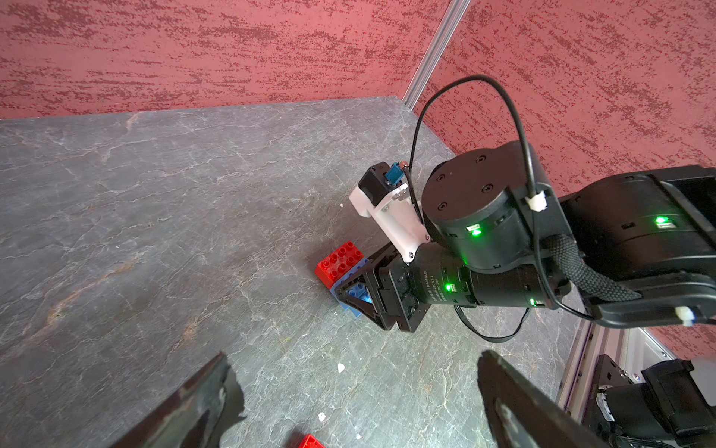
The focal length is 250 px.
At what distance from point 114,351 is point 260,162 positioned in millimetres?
293

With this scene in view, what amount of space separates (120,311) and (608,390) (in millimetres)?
663

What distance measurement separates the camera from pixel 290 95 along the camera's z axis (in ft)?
1.841

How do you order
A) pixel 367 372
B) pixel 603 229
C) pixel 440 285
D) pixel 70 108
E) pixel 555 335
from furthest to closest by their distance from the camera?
pixel 555 335 → pixel 70 108 → pixel 367 372 → pixel 440 285 → pixel 603 229

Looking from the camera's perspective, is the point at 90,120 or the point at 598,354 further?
the point at 598,354

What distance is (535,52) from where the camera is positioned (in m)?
0.583

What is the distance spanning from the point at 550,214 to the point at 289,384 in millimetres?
276

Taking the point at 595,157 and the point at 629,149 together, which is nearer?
the point at 629,149

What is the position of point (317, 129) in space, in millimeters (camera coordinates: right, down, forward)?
(-83, -187, 546)

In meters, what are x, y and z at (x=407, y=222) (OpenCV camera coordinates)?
(0.052, 0.001, 0.249)

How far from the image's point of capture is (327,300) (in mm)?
337

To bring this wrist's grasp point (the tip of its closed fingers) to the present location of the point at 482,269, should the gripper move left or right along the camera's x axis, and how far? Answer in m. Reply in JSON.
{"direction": "right", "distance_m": 0.088}

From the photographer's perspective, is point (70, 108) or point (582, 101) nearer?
point (70, 108)

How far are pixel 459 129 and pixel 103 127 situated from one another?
0.795 m

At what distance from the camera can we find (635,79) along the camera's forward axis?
0.486 metres

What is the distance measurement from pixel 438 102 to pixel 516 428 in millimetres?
840

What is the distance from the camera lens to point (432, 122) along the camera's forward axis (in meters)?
0.817

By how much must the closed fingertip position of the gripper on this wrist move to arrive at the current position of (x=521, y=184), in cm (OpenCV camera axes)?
(8.9, -6.9, 4.0)

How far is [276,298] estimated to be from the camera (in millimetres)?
314

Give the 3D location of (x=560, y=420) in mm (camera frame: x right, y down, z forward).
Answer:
(52, 47, 63)

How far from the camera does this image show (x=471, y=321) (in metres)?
0.406

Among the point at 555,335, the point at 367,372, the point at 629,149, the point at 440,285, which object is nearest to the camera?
the point at 440,285

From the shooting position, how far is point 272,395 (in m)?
0.257

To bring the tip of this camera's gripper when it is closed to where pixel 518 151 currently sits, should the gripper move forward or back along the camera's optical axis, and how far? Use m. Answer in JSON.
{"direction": "forward", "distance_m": 0.052}

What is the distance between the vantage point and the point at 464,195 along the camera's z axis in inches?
6.03

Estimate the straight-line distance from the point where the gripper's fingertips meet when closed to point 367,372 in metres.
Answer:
0.240

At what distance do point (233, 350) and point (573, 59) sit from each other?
2.624 ft
